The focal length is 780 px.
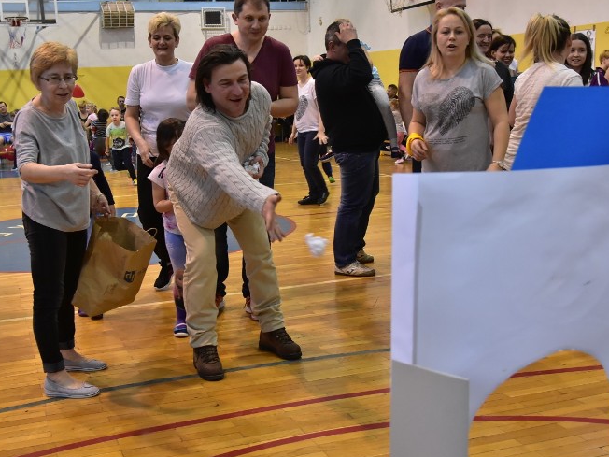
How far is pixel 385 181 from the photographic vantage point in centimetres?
1075

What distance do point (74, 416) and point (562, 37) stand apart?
2798mm

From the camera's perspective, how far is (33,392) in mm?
3443

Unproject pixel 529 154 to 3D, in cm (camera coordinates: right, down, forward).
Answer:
(47, -15, 165)

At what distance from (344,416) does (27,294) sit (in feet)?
9.71

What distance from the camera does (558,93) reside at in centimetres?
167

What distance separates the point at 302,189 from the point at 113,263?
701 cm

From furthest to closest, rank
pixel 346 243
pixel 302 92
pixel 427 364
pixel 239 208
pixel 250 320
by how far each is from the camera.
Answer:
1. pixel 302 92
2. pixel 346 243
3. pixel 250 320
4. pixel 239 208
5. pixel 427 364

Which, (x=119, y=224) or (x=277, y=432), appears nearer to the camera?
(x=277, y=432)

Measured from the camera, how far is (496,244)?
1.55 m

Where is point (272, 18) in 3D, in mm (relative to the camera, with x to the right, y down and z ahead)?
(-820, -5328, 19846)

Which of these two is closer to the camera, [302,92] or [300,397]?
[300,397]

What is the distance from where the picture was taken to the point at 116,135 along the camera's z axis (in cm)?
1317

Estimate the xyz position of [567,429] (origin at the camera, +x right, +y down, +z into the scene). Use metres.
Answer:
(0.96, 0.74, 2.88)

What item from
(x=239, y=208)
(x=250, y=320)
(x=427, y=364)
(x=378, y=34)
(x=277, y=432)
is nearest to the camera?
(x=427, y=364)

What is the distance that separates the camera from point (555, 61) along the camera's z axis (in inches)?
148

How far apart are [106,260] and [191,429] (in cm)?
91

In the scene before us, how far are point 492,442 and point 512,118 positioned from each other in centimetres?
209

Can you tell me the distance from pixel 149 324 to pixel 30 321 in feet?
2.49

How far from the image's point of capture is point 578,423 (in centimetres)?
292

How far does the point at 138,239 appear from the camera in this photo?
3602mm

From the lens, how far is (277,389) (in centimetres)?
338

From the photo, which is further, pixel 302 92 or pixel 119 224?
pixel 302 92
